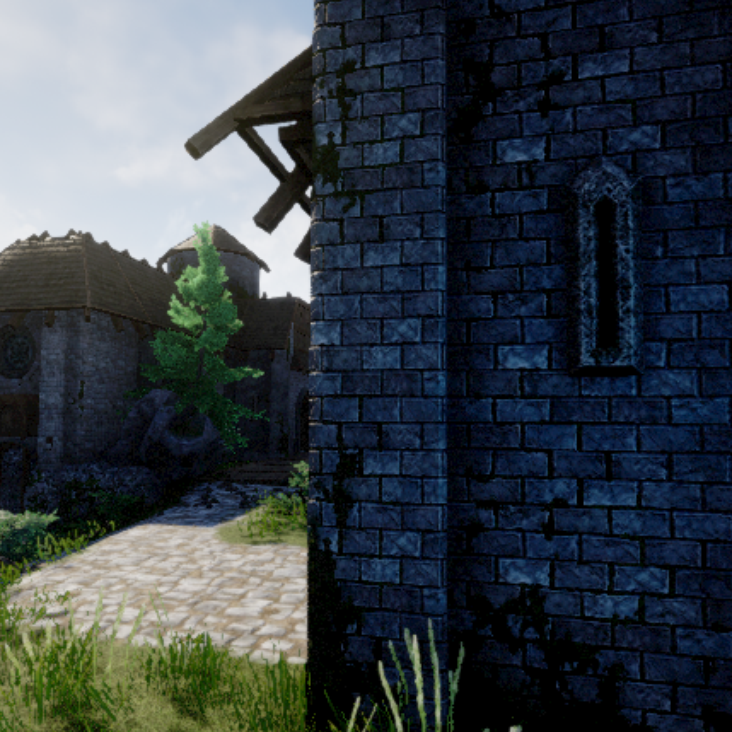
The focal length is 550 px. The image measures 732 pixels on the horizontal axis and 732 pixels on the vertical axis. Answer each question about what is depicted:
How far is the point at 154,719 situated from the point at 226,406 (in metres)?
16.8

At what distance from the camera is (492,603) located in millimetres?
3794

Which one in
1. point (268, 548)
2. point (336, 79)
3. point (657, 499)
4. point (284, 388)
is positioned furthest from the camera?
point (284, 388)

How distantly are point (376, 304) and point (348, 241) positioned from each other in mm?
516

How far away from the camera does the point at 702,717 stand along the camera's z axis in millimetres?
3472

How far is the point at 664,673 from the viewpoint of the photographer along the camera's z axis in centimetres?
354

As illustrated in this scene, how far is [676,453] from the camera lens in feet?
12.0

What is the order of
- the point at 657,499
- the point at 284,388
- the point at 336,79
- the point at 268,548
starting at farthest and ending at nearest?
1. the point at 284,388
2. the point at 268,548
3. the point at 336,79
4. the point at 657,499

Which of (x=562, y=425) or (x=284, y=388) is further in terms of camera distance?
(x=284, y=388)

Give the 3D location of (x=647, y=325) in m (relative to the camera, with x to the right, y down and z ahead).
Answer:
(1.91, -0.27, 3.76)

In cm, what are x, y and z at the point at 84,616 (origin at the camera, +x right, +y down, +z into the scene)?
(-329, 293, 618)

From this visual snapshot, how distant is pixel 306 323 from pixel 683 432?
1185 inches

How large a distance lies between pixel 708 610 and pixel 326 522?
257 centimetres

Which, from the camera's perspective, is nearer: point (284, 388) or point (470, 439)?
point (470, 439)

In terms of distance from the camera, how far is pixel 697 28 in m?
3.88

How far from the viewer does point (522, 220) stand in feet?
13.1

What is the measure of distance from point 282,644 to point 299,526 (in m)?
5.29

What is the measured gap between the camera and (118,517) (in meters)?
15.2

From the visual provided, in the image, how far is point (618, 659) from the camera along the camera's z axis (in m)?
3.60

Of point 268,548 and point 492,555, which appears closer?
point 492,555

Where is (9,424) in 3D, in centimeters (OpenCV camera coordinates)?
(-1267, 208, 1904)

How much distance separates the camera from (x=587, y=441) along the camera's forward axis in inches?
148

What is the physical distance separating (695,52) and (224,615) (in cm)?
683
